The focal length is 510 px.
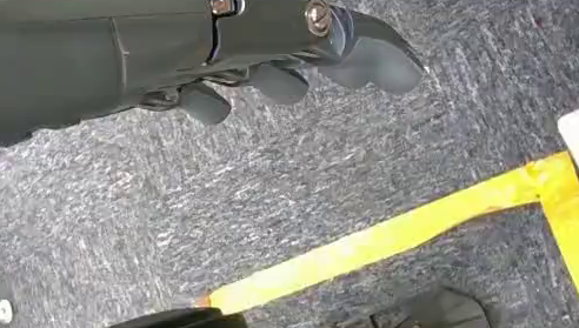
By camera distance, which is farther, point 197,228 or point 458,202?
point 197,228

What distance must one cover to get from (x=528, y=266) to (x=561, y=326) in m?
0.071

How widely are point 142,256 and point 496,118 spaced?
0.553m

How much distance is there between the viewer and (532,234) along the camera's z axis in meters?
0.550

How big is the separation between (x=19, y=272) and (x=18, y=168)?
19.6 cm

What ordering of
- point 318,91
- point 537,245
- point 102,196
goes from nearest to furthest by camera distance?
point 537,245, point 318,91, point 102,196

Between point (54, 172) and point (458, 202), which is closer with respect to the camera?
point (458, 202)

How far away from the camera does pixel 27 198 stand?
925 millimetres

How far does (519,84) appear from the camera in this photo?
1.876 feet

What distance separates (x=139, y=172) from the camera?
813mm

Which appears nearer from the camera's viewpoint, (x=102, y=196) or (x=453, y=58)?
(x=453, y=58)

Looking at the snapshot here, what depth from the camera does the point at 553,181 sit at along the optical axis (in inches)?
21.50

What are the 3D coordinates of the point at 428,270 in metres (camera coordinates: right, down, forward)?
(0.166, 0.128, 0.595)

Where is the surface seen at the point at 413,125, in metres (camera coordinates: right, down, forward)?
(0.149, -0.046, 0.620)

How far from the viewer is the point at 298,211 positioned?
2.228ft

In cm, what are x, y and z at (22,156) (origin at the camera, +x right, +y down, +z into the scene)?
(-50.3, -1.3, 94.2)

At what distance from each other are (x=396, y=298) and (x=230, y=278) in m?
0.241

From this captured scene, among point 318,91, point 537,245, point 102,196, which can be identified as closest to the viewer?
point 537,245

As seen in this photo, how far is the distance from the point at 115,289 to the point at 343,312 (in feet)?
1.308

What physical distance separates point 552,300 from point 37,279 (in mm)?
834

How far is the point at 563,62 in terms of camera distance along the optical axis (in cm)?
55.5

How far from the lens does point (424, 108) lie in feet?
2.019

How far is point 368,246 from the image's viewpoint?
2.070 ft
